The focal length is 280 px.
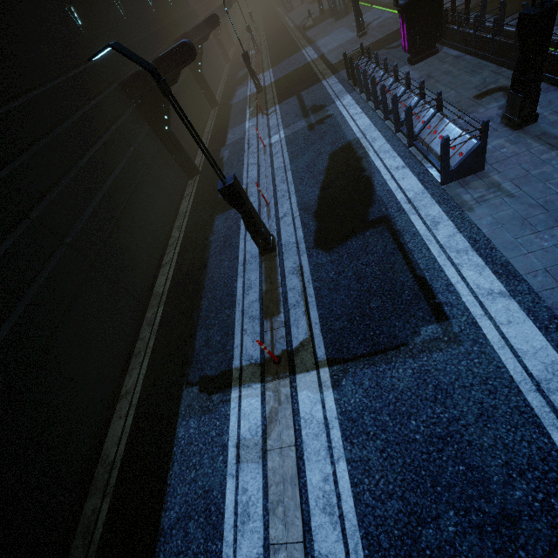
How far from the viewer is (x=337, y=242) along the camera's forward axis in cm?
764

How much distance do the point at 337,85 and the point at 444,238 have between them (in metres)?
12.8

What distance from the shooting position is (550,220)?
5.55m

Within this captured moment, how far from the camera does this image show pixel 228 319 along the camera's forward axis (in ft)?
24.9

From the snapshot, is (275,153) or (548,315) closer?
(548,315)

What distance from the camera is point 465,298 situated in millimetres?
5309

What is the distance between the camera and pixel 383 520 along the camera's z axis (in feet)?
12.8

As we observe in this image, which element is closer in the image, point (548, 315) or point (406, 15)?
point (548, 315)

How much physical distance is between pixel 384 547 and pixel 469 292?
4.32 m

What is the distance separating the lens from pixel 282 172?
11516 millimetres

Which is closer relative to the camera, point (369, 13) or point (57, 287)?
point (57, 287)

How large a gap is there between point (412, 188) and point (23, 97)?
438 inches

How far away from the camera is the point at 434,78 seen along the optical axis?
432 inches

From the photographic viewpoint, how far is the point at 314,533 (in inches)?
164

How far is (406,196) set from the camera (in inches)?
301

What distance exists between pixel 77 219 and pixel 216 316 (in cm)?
510

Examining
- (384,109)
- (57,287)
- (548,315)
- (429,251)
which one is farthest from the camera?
(384,109)

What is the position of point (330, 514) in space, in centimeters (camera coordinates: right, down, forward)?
(78, 354, 418)

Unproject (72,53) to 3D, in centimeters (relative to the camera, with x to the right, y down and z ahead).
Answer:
(-767, -838, 1038)

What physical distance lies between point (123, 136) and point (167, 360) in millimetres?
9405

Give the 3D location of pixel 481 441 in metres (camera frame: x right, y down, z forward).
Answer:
(2.90, 2.32, 3.99)

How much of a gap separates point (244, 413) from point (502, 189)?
7661 millimetres

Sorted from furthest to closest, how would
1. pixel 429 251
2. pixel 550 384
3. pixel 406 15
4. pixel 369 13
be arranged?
pixel 369 13
pixel 406 15
pixel 429 251
pixel 550 384
